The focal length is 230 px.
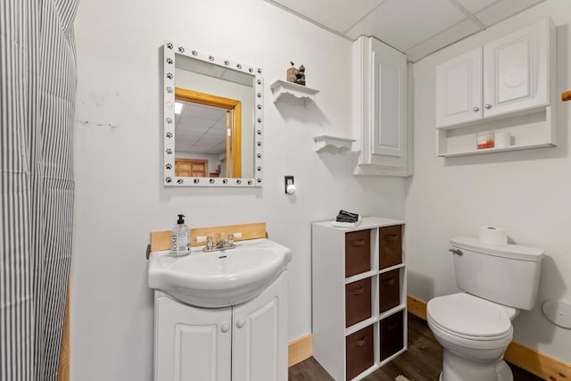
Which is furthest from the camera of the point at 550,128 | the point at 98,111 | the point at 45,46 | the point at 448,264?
the point at 448,264

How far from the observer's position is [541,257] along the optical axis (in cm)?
134

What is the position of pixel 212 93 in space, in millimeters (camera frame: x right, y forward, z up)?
(-413, 1312, 553)

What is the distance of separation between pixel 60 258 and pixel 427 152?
2.50 m

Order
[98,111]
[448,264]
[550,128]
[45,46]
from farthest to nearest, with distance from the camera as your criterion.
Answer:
[448,264] > [550,128] > [98,111] > [45,46]

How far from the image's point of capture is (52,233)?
0.63 m

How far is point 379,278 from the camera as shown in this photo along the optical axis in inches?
60.8

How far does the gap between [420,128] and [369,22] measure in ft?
3.41

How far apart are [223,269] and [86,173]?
74cm

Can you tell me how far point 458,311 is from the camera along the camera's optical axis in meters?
1.35

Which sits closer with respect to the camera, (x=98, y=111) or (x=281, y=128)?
(x=98, y=111)

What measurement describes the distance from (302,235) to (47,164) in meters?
1.31

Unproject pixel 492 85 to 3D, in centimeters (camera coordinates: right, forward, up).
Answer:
(142, 157, 72)

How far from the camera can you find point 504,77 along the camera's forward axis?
1.53 m

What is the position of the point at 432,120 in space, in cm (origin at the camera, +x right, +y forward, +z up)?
(132, 207, 63)

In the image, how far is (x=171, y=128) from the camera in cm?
117

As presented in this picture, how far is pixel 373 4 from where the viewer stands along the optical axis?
1.50 m

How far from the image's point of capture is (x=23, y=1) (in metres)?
0.37

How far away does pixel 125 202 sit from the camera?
1.08 metres

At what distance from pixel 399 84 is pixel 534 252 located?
151cm

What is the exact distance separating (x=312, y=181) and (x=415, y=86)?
1.52 meters

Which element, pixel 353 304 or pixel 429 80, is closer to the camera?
pixel 353 304

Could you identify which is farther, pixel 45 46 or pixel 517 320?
pixel 517 320
